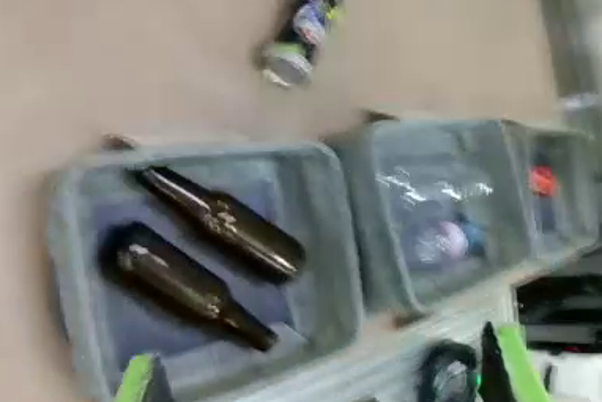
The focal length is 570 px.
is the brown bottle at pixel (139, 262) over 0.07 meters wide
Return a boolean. False
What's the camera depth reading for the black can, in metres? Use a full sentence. The black can lies at roughly 0.642 meters from the camera.
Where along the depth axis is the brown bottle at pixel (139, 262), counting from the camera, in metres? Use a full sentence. Looking through the camera, the brown bottle at pixel (139, 262) is about 0.482 meters away.
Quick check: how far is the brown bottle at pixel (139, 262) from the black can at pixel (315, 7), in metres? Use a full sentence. The 3D distance between the brown bottle at pixel (139, 262) and the black can at pixel (315, 7) comes to 0.360 meters.
